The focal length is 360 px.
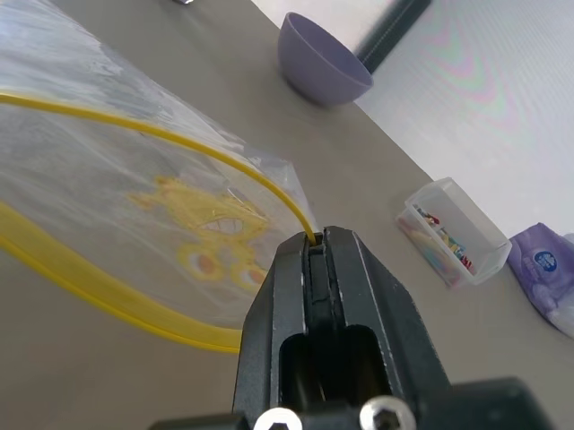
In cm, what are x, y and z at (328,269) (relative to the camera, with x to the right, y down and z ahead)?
(1.0, 1.2, 7.5)

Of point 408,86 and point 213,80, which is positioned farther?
point 408,86

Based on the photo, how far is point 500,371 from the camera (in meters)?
0.342

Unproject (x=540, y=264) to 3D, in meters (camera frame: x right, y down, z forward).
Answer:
(0.333, 0.067, 0.454)

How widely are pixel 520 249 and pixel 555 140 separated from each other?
26.8 cm

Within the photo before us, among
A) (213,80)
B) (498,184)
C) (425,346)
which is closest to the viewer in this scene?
(425,346)

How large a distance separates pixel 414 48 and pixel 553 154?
1.068 ft

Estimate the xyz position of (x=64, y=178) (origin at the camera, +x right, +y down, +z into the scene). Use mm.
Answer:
(-84, -13, 135)

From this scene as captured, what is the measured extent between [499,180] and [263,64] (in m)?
0.512

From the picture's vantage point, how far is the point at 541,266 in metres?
0.452

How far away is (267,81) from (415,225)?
0.806ft

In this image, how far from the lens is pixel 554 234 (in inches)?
18.25

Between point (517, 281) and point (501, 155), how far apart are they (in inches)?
10.38

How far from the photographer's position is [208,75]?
35.1 cm

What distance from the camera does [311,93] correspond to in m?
0.461

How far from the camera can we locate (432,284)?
1.219 feet

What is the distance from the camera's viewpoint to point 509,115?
25.49 inches

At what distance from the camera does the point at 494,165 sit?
0.679m

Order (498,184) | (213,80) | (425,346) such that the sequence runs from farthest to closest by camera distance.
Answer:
(498,184)
(213,80)
(425,346)

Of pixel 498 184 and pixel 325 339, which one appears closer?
pixel 325 339

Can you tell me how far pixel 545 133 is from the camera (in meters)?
0.623

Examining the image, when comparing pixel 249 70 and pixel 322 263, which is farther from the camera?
pixel 249 70

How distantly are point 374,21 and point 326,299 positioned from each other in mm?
805
